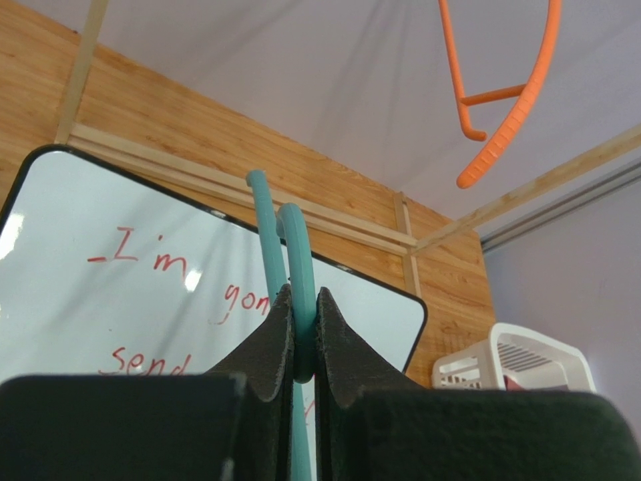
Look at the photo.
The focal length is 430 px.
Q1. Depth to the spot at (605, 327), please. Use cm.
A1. 80.7cm

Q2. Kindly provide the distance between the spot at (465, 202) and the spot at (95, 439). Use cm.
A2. 98.6cm

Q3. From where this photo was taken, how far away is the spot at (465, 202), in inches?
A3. 37.5in

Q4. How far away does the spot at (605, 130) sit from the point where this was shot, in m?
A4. 0.777m

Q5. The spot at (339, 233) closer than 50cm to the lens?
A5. No

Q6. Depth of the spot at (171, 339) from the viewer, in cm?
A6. 37.3cm

